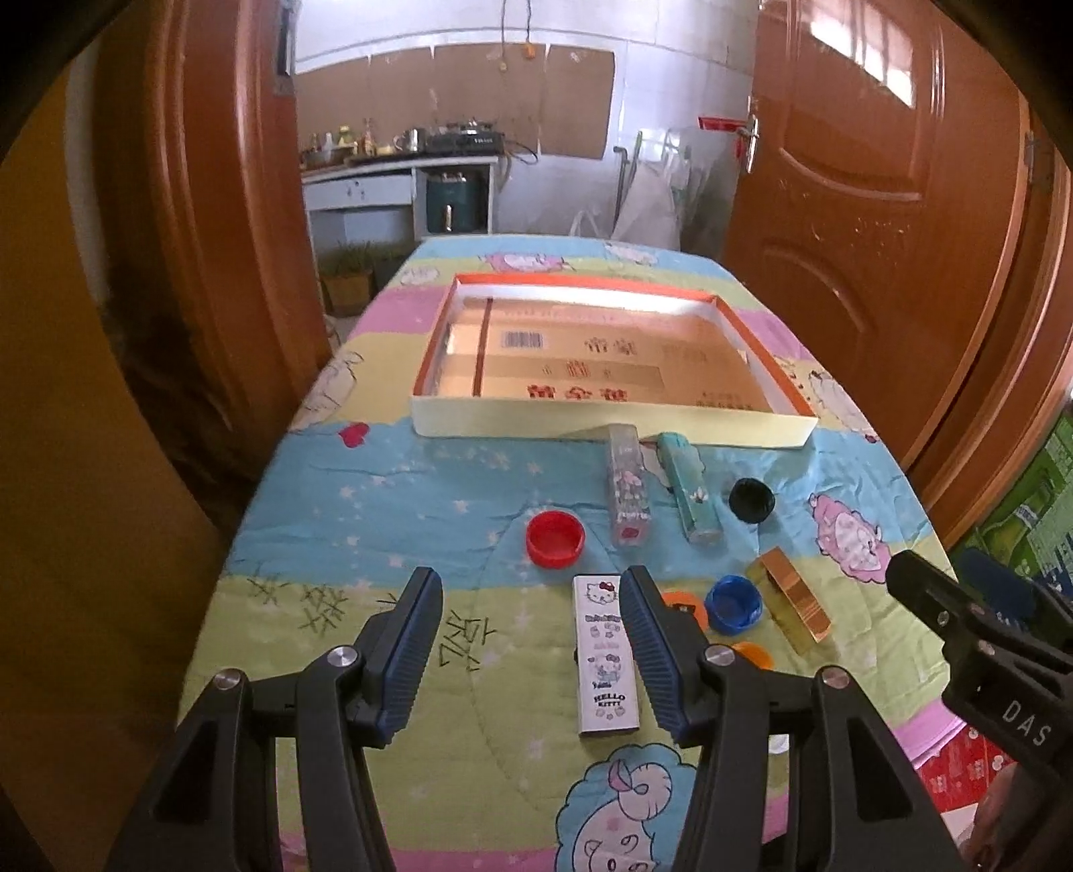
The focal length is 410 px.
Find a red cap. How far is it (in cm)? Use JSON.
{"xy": [553, 534], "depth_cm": 21.7}
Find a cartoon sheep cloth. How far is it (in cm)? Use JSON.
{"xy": [620, 819], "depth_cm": 12.2}
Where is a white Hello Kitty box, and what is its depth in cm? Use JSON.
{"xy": [605, 658], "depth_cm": 16.6}
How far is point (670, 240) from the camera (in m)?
1.329
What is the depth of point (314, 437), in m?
0.260
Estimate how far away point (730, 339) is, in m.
0.385
